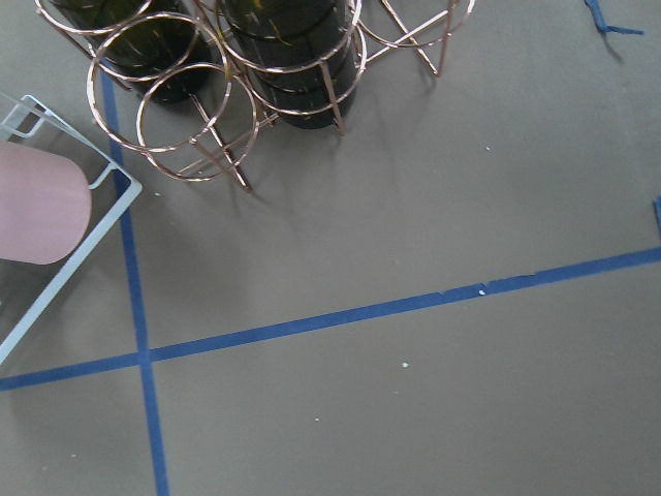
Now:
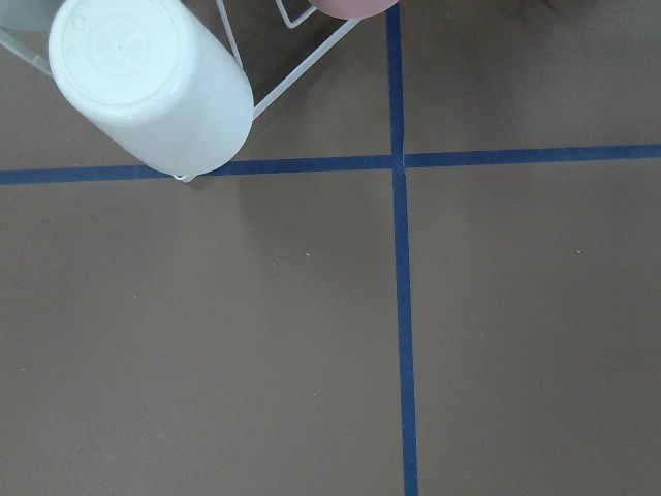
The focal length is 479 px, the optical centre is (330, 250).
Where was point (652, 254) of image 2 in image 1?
[387, 412]
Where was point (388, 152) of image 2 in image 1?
[135, 350]
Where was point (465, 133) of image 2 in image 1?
[199, 323]
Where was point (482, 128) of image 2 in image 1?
[214, 315]
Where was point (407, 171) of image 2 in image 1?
[152, 364]
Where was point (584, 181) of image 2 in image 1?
[311, 350]
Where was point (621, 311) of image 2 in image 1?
[367, 474]
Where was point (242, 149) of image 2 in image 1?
[12, 366]
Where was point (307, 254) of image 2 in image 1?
[73, 455]
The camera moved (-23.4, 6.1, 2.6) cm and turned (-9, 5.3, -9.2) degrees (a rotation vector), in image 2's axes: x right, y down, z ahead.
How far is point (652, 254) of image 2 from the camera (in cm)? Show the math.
Match in image 1: (387, 412)
Lens distortion: small
Without the rotation = (387, 412) rotated by (9, -5.3, 9.2) degrees = (322, 335)
Parallax in x = 322 - 652 = -330 px
Pixels from centre = 322 - 330 = -8 px
Depth = (focal length * move right - pixels from centre * move ahead) / parallax = (479 * (-23.4) - (-8) * 2.6) / (-330) = (-11208.6 - (-20.8)) / (-330) = -11187.8 / (-330) = 33.9 cm
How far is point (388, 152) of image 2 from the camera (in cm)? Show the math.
Match in image 1: (135, 350)
Lens distortion: small
Without the rotation = (135, 350) rotated by (9, -5.3, 9.2) degrees = (77, 240)
Parallax in x = 77 - 388 = -311 px
Pixels from centre = 77 - 330 = -253 px
Depth = (focal length * move right - pixels from centre * move ahead) / parallax = (479 * (-23.4) - (-253) * 2.6) / (-311) = (-11208.6 - (-657.8)) / (-311) = -10550.8 / (-311) = 33.9 cm
